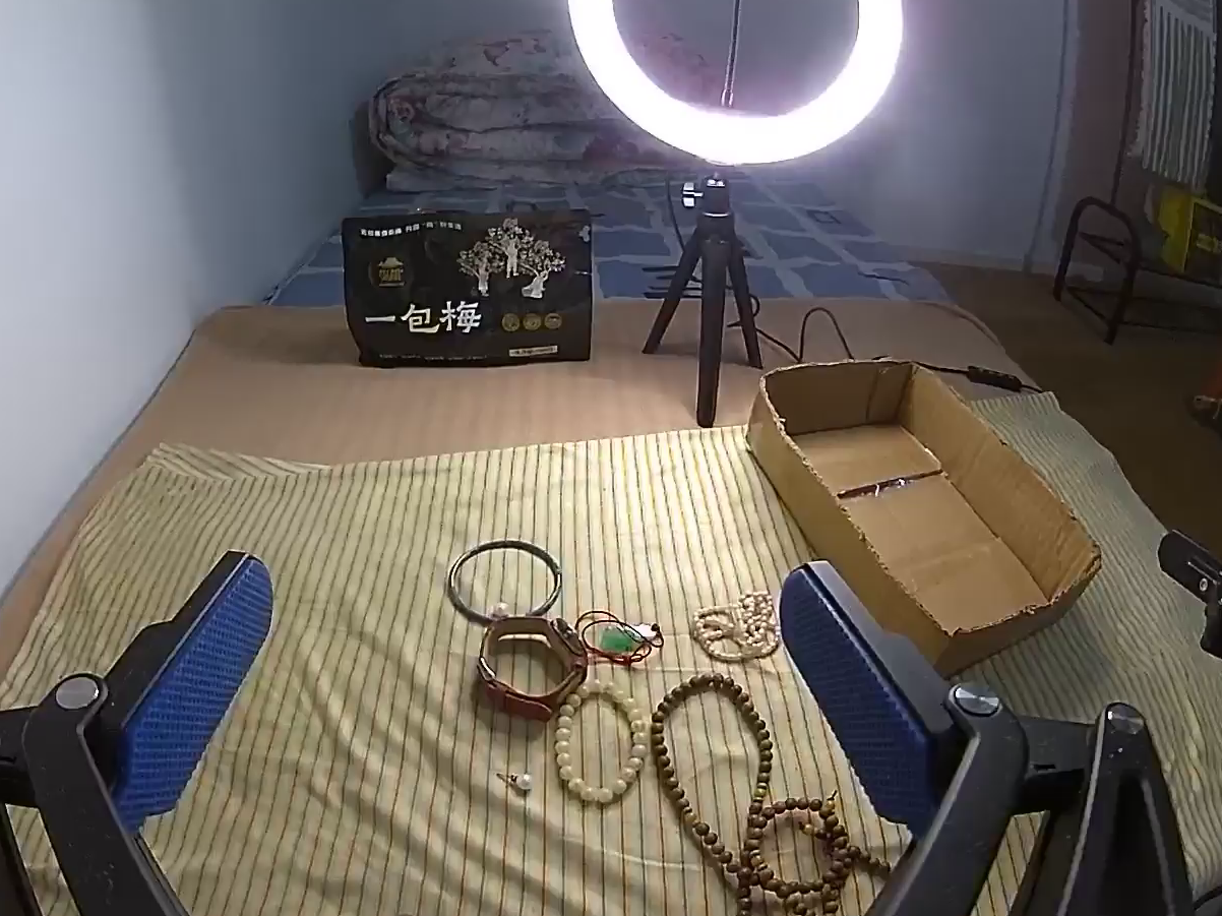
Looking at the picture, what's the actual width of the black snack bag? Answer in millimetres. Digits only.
145

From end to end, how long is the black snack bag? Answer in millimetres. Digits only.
237

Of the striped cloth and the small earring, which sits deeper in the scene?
striped cloth

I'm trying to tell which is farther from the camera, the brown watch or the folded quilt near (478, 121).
folded quilt

